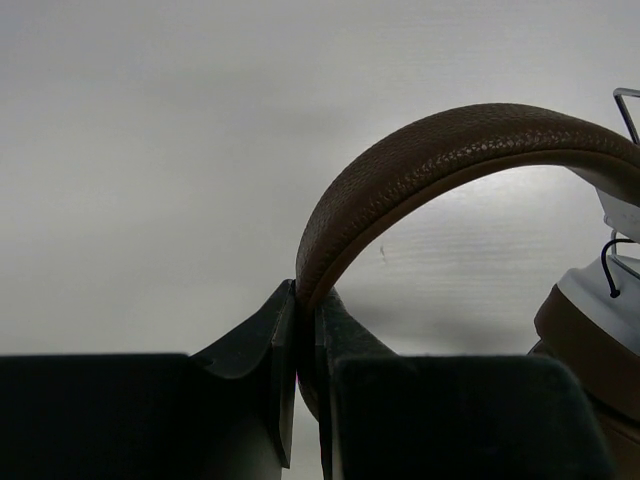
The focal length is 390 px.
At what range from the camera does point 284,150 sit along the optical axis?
309 millimetres

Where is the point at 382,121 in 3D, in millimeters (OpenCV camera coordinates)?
(47, -98, 307)

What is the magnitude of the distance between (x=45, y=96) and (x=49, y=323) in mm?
188

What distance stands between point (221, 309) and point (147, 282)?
0.063 meters

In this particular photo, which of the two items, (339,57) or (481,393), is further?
(339,57)

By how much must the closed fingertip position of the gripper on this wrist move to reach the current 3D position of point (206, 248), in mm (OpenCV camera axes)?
(-85, -14, 155)

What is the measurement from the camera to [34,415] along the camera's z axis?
1.23 inches

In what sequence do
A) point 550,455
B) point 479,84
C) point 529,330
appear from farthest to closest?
point 479,84
point 529,330
point 550,455

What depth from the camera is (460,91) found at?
306mm

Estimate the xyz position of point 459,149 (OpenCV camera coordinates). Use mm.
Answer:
(35, -25, 100)

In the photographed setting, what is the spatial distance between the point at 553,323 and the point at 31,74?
0.420 metres

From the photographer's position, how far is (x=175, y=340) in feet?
0.980

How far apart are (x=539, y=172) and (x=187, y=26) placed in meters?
0.308

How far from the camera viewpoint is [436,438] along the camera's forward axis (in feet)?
0.097

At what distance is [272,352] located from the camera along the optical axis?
81 millimetres

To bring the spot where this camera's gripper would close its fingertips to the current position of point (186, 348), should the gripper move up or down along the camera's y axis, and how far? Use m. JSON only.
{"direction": "down", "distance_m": 0.062}

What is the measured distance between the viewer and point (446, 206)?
29.8 centimetres

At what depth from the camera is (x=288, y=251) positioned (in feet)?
0.987

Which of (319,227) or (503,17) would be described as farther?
(503,17)

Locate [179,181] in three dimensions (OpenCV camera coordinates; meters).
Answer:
(-0.114, -0.051, 0.311)

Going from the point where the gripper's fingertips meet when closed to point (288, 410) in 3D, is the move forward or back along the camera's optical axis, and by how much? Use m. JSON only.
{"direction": "back", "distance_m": 0.055}

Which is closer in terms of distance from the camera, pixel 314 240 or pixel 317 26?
pixel 314 240

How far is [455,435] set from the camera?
3.0 cm

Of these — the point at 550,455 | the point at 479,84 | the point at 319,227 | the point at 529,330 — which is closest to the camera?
the point at 550,455

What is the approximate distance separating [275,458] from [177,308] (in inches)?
9.64

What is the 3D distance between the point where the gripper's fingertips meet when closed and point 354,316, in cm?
15.2

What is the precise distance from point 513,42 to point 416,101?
0.091 m
